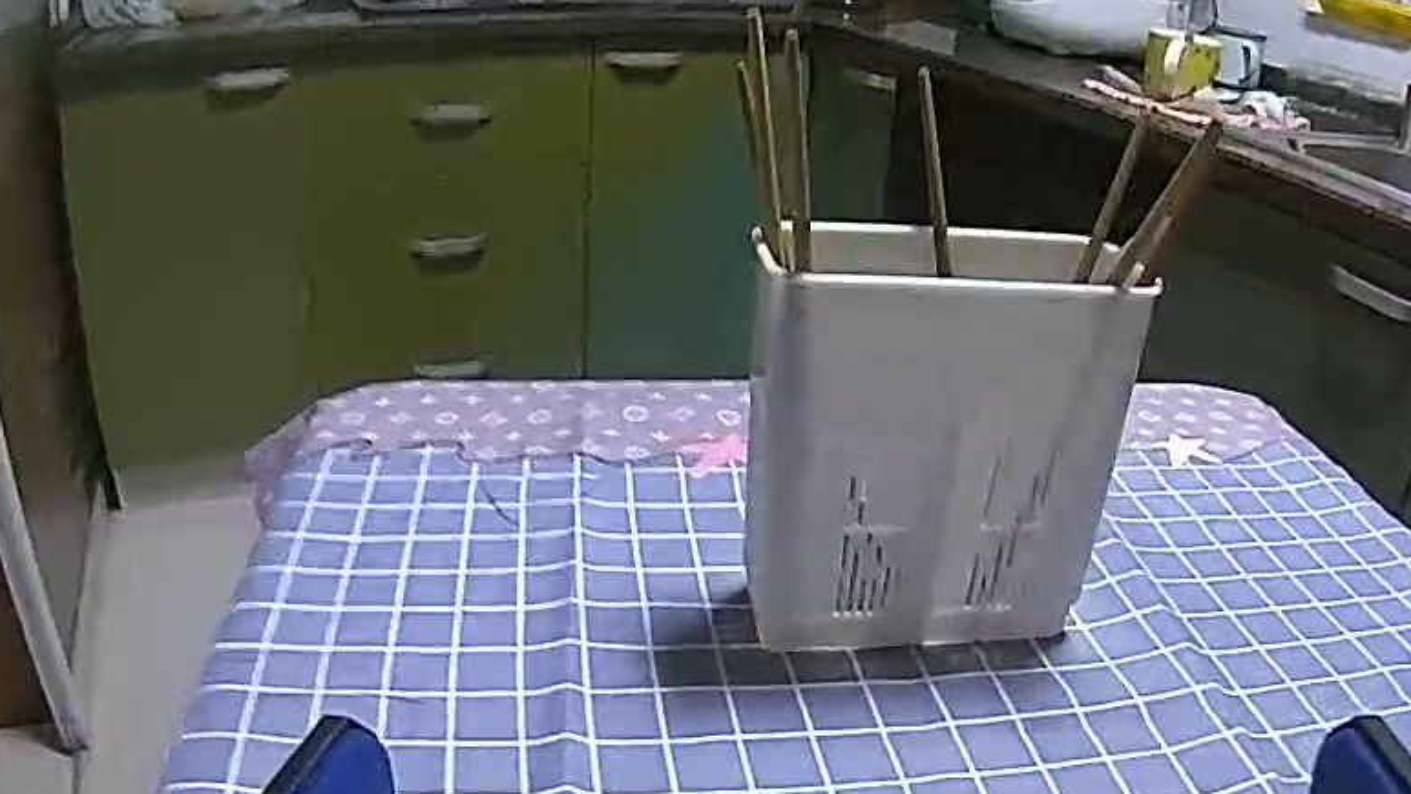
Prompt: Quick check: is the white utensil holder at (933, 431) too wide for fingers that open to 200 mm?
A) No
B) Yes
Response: A) No

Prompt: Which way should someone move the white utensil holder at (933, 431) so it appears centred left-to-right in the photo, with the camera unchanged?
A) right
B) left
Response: B) left

